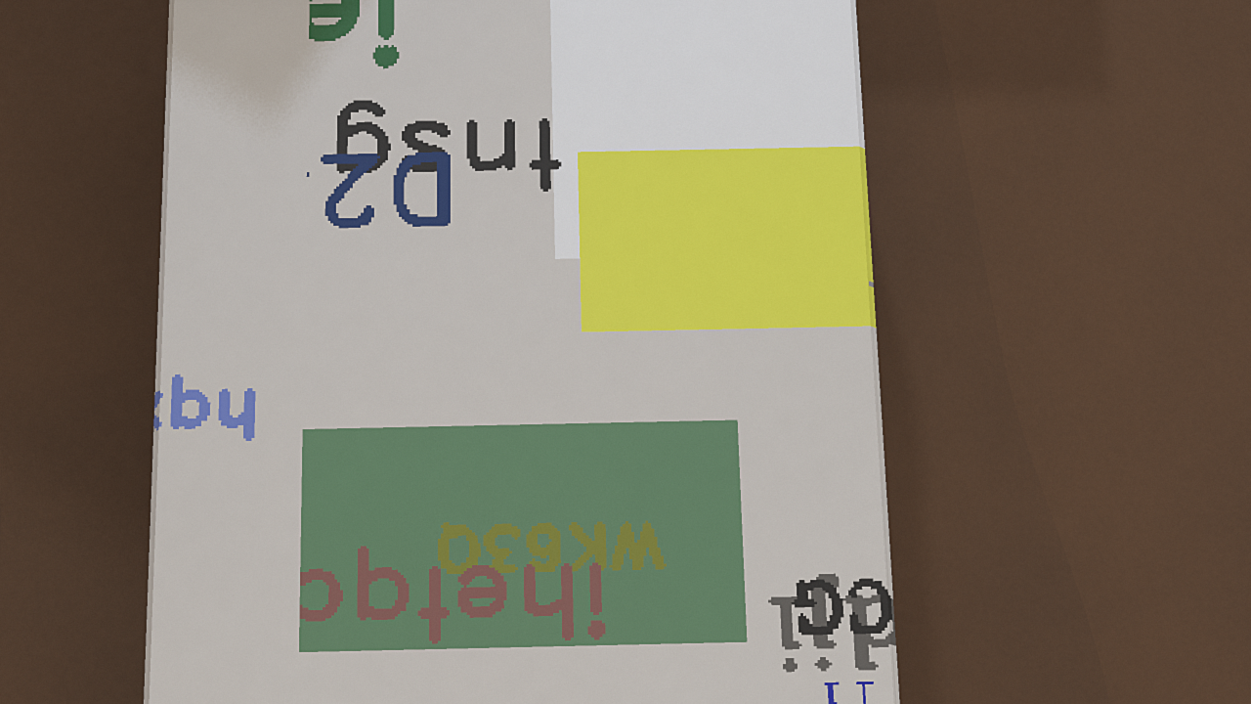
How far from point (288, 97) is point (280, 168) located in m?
0.011

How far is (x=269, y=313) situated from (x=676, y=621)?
0.225ft

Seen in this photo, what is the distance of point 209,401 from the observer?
1.237ft

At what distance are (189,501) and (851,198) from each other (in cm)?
9.7

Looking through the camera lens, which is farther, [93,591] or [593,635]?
[93,591]

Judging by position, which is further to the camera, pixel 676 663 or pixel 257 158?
pixel 257 158

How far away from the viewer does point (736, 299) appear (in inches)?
15.09

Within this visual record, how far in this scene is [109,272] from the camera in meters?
0.427

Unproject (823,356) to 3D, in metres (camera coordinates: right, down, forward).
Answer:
(0.026, 0.001, 0.380)

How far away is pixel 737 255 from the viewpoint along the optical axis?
0.386m

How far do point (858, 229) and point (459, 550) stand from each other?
70 millimetres

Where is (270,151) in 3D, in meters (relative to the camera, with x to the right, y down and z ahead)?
(-0.048, -0.027, 0.391)

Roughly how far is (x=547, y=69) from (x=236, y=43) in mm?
43

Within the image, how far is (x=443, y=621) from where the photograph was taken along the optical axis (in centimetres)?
36.6

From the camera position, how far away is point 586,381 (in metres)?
0.379

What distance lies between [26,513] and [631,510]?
3.78 inches

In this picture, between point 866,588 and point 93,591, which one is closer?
point 866,588

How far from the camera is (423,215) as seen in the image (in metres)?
0.387

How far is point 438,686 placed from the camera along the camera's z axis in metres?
0.363

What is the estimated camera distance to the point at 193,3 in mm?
399

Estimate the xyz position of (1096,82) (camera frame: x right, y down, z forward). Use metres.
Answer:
(0.072, -0.041, 0.440)
